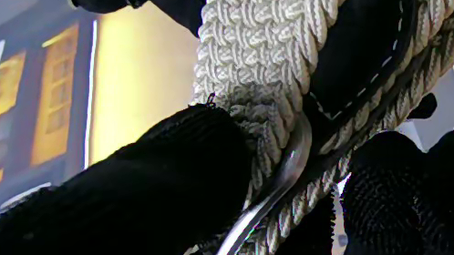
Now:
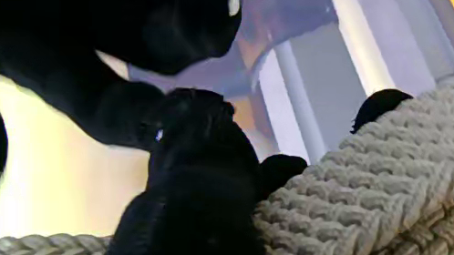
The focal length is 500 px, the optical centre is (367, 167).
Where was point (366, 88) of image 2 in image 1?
out of view
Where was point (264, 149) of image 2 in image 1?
hidden
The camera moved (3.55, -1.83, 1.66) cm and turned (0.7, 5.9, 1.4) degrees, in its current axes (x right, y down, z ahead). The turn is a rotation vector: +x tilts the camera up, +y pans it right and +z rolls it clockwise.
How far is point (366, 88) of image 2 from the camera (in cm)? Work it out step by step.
In image 1: out of view, so can't triangulate
Estimated depth: about 50.2 cm
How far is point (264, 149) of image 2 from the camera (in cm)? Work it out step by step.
In image 1: hidden, so can't triangulate
Estimated depth: about 49.9 cm
